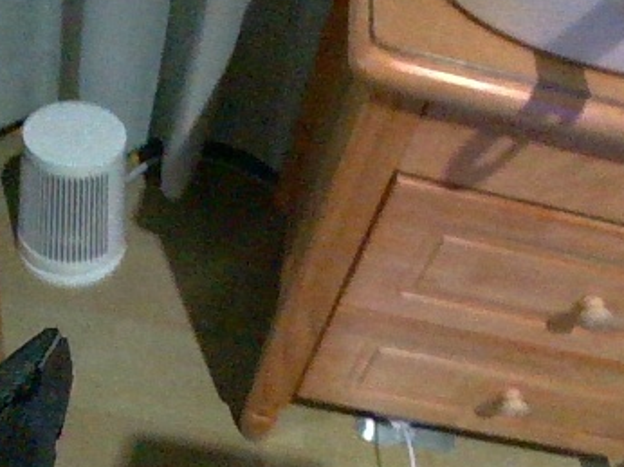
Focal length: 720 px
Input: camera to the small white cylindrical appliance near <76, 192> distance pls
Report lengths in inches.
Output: Approx. 29.8in
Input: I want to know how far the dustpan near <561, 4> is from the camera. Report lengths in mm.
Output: Approx. 416mm
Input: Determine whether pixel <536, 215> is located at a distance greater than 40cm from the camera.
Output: Yes
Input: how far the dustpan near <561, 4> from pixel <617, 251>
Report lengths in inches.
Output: Approx. 7.8in
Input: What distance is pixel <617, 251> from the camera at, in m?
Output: Approx. 0.525m
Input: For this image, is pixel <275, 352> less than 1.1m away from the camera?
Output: Yes
